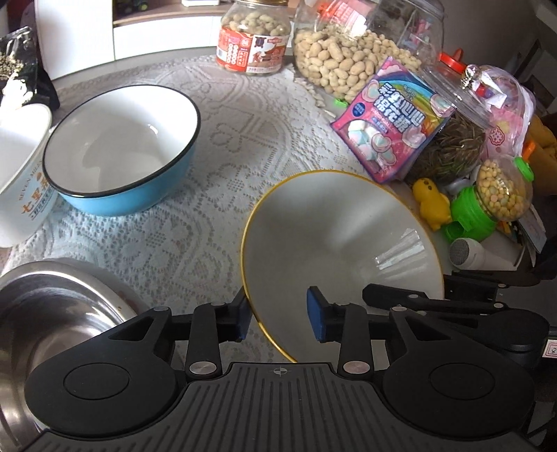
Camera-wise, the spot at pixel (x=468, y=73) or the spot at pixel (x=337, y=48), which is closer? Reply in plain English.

The spot at pixel (x=468, y=73) and the spot at pixel (x=337, y=48) differ in depth, and the closer of them is the spot at pixel (x=468, y=73).

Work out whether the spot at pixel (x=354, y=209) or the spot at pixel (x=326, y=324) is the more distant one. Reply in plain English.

Of the spot at pixel (x=354, y=209) and the spot at pixel (x=326, y=324), the one with the larger depth is the spot at pixel (x=354, y=209).

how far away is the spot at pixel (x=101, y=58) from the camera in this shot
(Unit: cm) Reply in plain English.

The spot at pixel (x=101, y=58) sits 96.2 cm from the camera.

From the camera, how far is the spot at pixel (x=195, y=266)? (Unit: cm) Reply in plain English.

As far as I can tell, the spot at pixel (x=195, y=266) is 20.4 cm from the camera.

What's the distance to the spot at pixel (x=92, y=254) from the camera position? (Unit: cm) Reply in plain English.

Measured from the camera, the spot at pixel (x=92, y=254) is 18.3 cm away.

